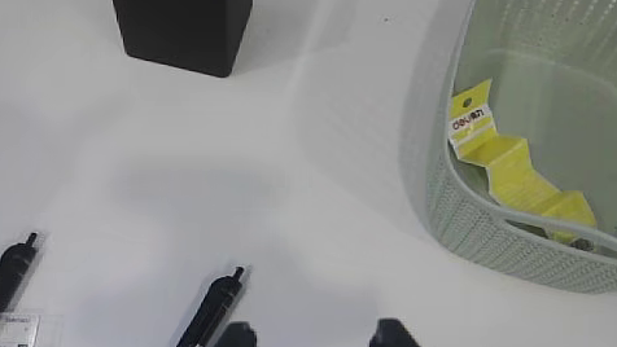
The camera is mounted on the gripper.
- Which way, left or right, would I slide the gripper in a photo edit to move it toward the pen at (200, 324)?
= left
- If someone said the camera shows the pen at (200, 324) on the gripper's right, would you disagree or agree?
= disagree
